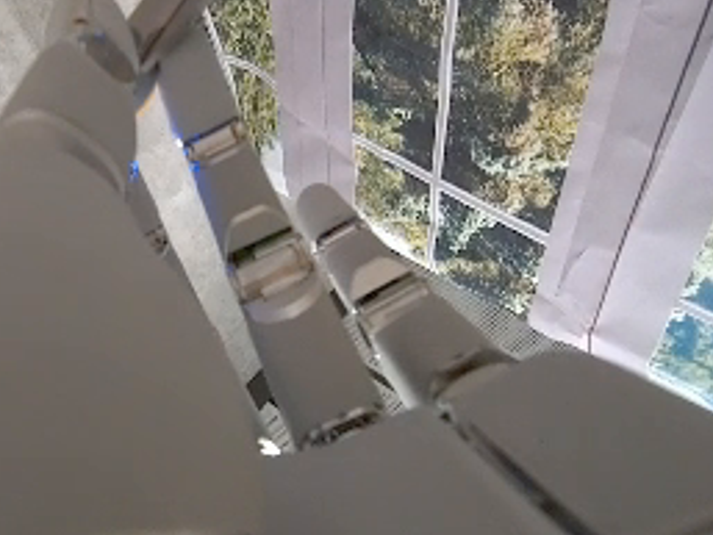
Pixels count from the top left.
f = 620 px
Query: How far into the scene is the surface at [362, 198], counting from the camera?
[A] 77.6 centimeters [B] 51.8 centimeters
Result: [A]
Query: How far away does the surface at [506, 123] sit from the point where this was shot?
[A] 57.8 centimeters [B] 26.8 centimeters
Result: [A]
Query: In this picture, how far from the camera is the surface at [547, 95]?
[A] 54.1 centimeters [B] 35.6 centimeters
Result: [A]
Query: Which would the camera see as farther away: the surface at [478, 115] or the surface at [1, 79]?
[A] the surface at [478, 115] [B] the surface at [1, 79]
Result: [B]
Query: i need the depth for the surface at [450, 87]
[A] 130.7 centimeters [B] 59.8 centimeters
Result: [B]
